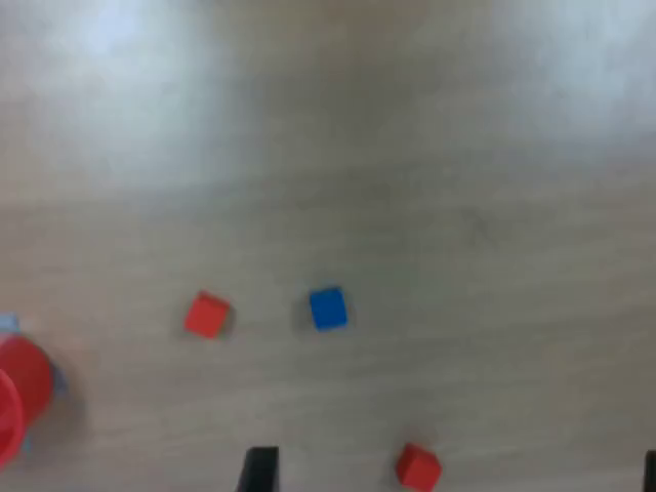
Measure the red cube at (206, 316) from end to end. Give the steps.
Actual size ≈ 3.0 cm
Opposite edges: (198, 334), (215, 298)
Size in pixels = √((215 − 198)² + (334 − 298)²) = 40 px
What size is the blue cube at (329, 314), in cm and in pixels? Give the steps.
Actual size ≈ 3.0 cm
Opposite edges: (323, 289), (333, 328)
Size in pixels = √((333 − 323)² + (328 − 289)²) = 40 px
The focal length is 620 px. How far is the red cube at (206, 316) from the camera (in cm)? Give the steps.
Depth = focal length × actual size / size in pixels = 620 × 3.0 / 40 = 46.5 cm
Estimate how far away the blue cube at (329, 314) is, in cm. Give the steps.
Depth = focal length × actual size / size in pixels = 620 × 3.0 / 40 = 46.5 cm
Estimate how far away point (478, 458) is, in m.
0.519
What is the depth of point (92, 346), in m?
0.488
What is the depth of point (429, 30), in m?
0.471
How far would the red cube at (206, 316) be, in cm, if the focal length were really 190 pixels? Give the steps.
Depth = focal length × actual size / size in pixels = 190 × 3.0 / 40 = 14.2 cm
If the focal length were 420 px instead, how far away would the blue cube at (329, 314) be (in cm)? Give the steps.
Depth = focal length × actual size / size in pixels = 420 × 3.0 / 40 = 31.5 cm
